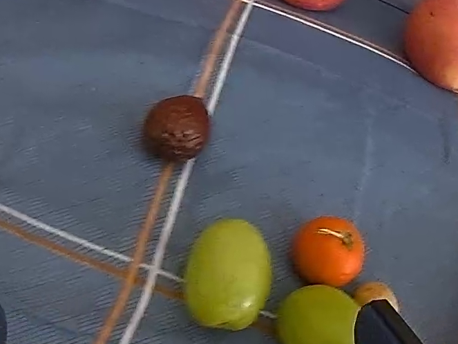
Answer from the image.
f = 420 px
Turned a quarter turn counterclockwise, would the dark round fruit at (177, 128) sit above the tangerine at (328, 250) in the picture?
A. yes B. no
B. no

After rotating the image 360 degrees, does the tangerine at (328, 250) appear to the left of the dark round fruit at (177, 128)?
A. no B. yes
A. no

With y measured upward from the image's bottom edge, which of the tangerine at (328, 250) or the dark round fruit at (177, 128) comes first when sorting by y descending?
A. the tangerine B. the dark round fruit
B. the dark round fruit

